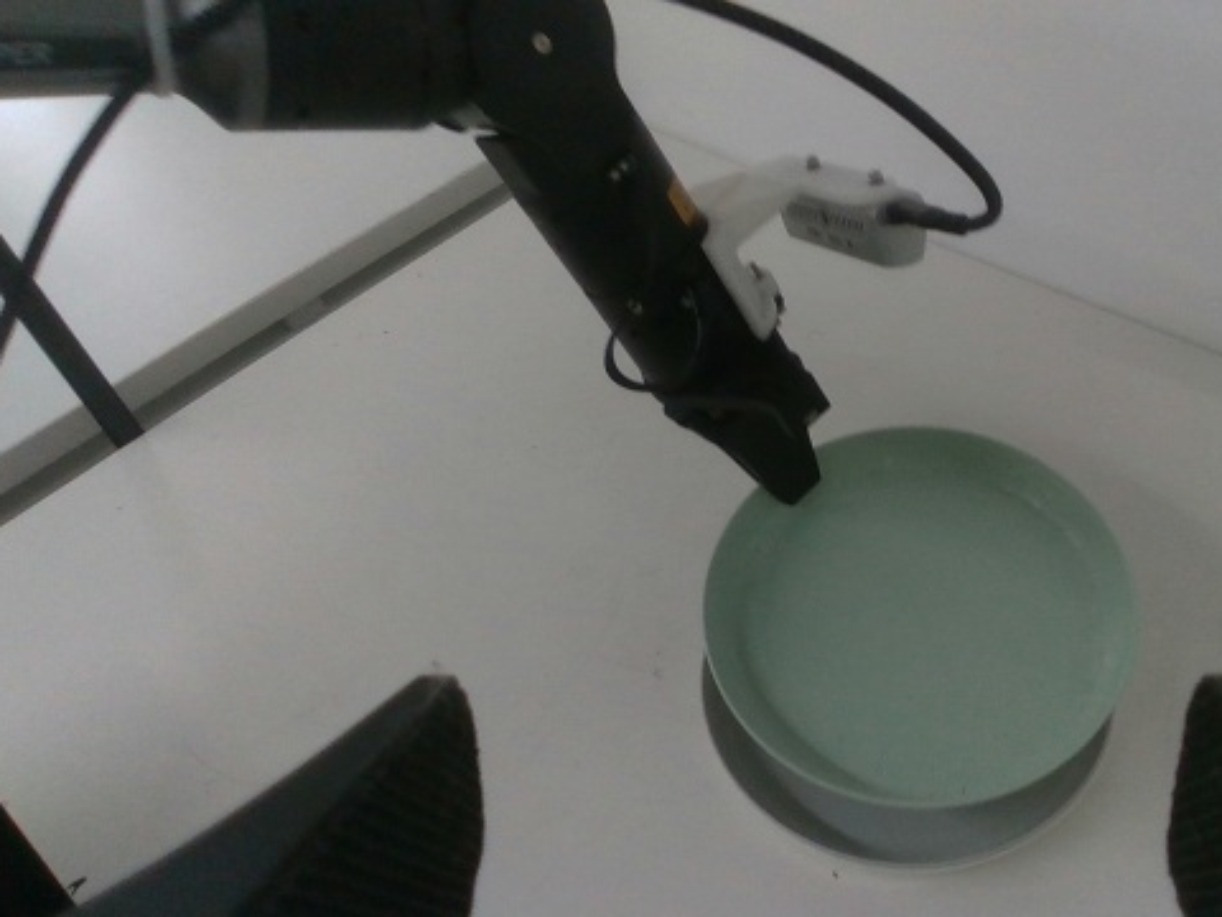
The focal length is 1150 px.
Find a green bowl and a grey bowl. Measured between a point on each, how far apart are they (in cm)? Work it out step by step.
Green bowl: at (933, 612), depth ≈ 51.0 cm
Grey bowl: at (805, 790), depth ≈ 49.9 cm
Difference in the image plane ≈ 9.5 cm
Depth difference = 51.0 - 49.9 = 1.1 cm
Straight-line distance = sqrt(difference in the image plane^2 + depth difference^2) = sqrt(9.5^2 + 1.1^2) = 9.6 cm
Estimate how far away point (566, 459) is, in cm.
66.2
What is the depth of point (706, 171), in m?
0.862
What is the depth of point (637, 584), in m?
0.593
